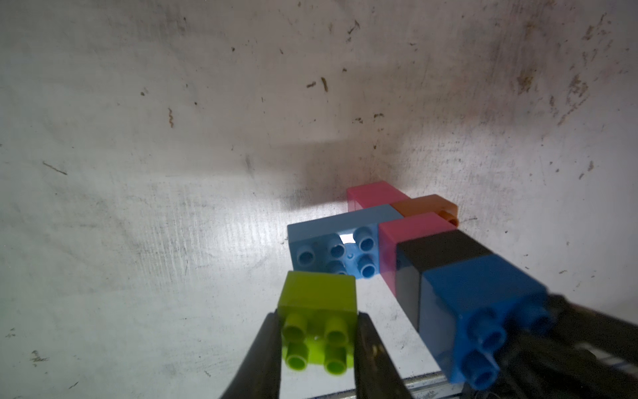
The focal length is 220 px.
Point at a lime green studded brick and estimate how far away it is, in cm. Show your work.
Location: (317, 300)
Edges: (280, 320), (355, 326)
Size in pixels = √((355 - 280)² + (326 - 320)²) = 75 px
Actual size ≈ 3.0 cm
Depth = focal length · actual size / size in pixels = 220 · 3.0 / 75 = 8.8 cm
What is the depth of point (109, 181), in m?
0.14
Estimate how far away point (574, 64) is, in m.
0.17
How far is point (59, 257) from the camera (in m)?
0.15
